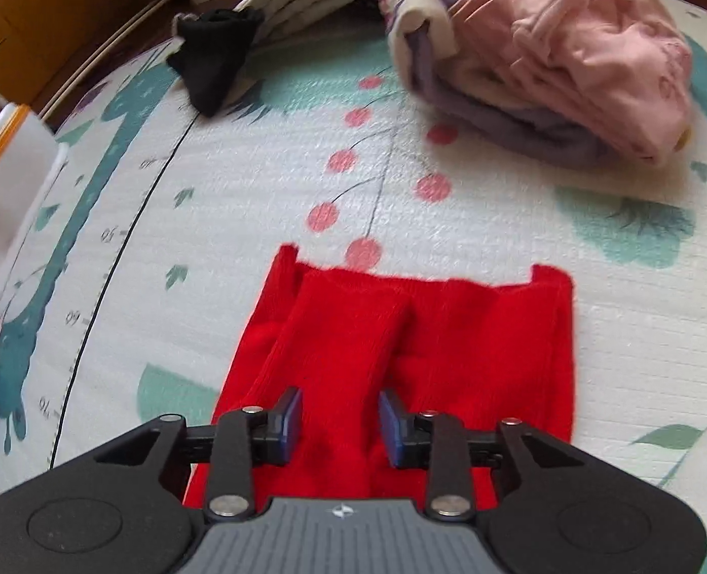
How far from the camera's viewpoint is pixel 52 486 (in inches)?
1.71

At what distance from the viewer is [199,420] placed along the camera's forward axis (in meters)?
0.222

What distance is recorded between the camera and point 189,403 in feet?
0.754

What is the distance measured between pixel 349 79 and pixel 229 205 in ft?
0.555

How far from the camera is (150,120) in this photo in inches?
17.68

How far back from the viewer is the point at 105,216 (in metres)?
0.377

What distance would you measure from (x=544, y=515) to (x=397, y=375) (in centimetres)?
13.7

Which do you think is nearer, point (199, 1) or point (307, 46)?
point (307, 46)

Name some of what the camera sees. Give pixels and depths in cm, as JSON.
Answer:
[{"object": "black garment", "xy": [215, 62], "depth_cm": 35.3}, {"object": "red garment", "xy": [395, 351], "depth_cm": 18.9}]

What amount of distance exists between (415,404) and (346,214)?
13.8cm

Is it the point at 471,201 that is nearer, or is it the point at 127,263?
the point at 471,201

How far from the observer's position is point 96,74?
0.809m

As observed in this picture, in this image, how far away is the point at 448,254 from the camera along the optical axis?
218 mm

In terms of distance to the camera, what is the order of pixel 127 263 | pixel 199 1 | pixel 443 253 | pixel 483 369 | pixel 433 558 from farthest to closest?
pixel 199 1 > pixel 127 263 > pixel 443 253 > pixel 483 369 > pixel 433 558

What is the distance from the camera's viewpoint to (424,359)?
0.184m

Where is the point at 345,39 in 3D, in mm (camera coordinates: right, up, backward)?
(-6, 288, -372)

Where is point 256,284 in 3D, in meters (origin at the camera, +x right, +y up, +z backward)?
(-0.066, 0.002, -0.253)

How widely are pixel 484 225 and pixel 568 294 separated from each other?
7.2 cm
